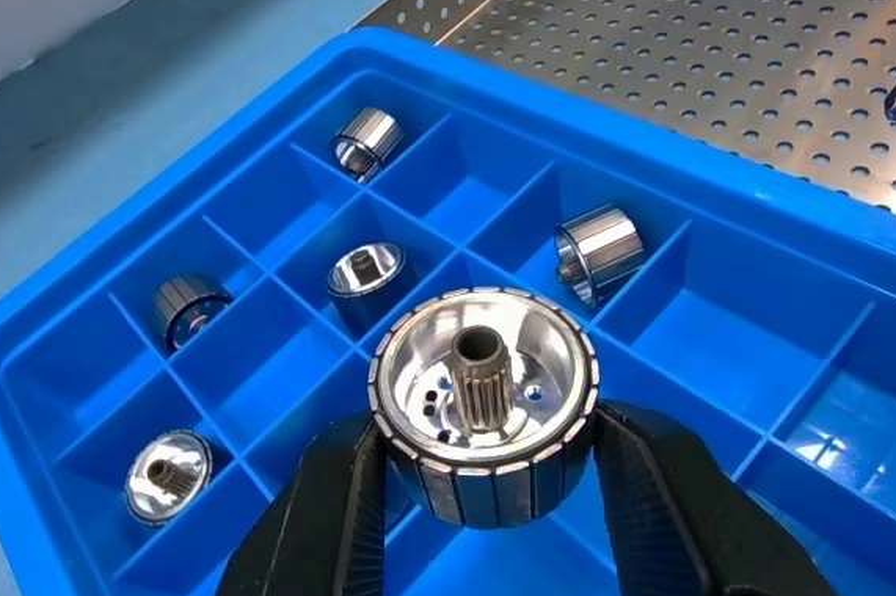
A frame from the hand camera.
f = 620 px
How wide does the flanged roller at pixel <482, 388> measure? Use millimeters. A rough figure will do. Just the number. 36
